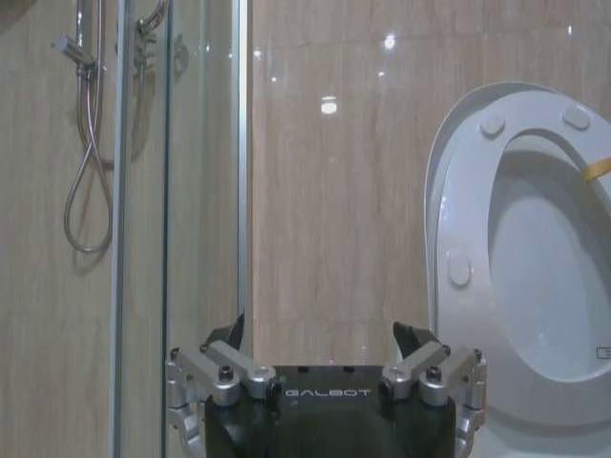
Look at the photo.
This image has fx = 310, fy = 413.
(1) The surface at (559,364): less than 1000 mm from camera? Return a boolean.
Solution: True
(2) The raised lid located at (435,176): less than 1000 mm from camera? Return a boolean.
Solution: True
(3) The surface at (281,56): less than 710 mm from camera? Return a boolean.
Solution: False
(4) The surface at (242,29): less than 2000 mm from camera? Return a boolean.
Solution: True
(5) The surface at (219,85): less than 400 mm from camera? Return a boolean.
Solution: False
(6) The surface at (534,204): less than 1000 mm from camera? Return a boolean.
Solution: True
